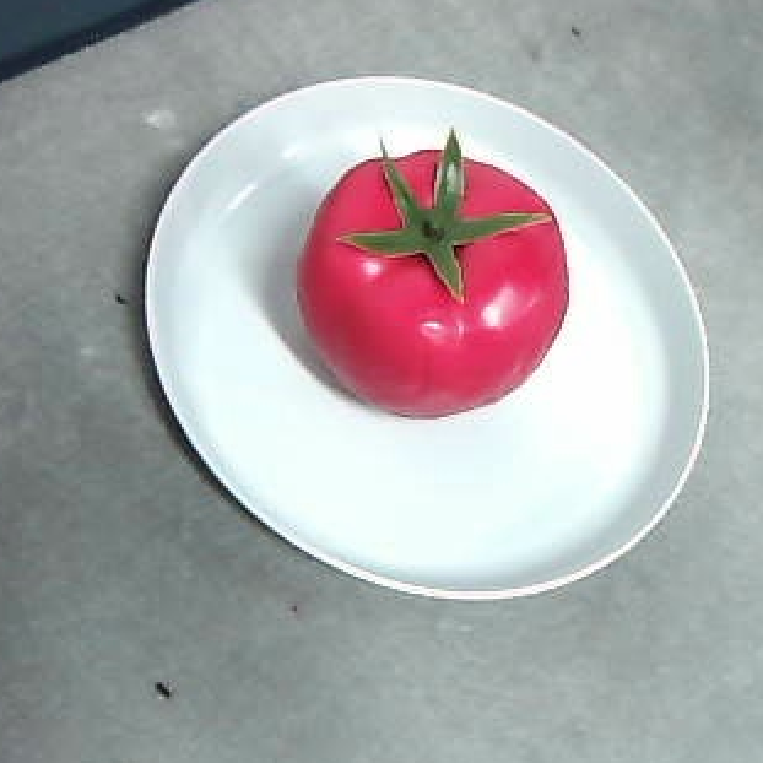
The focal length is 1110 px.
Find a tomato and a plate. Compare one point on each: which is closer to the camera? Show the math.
Tomato: pixel (433, 263), depth ≈ 30.3 cm
Plate: pixel (516, 496), depth ≈ 36.4 cm
Comparison: 30.3 < 36.4
Answer: tomato
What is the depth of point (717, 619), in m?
0.38
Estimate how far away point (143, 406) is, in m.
0.34
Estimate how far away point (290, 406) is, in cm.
34.6
